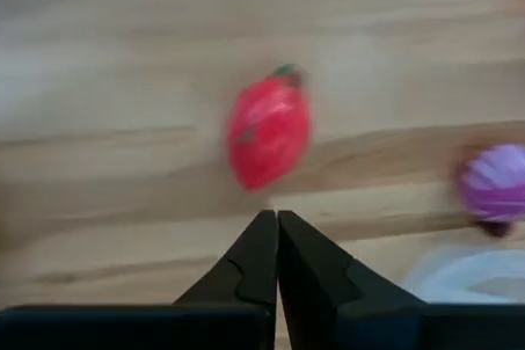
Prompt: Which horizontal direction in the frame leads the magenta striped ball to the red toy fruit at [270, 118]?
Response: left

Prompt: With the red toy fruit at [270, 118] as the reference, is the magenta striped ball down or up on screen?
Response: down

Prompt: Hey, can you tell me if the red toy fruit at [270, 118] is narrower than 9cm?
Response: yep

